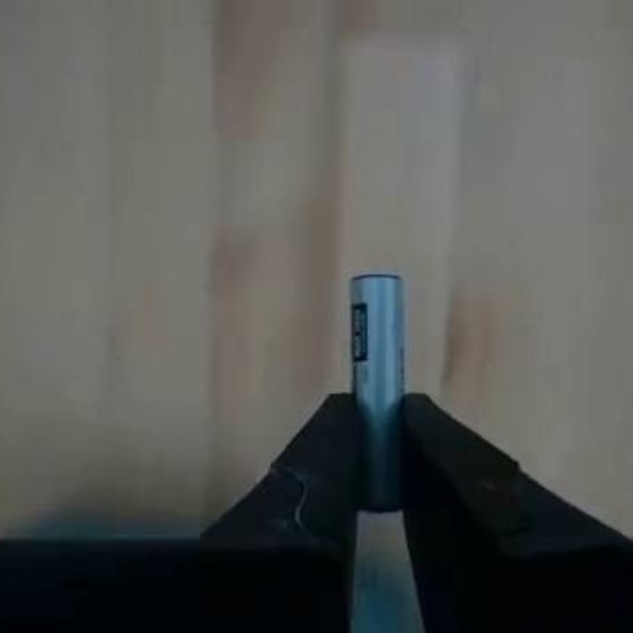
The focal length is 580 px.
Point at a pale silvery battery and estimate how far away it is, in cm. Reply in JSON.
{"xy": [378, 343], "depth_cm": 10.5}
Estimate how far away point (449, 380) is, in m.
0.214
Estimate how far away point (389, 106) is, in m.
0.209
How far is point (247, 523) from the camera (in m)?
0.061
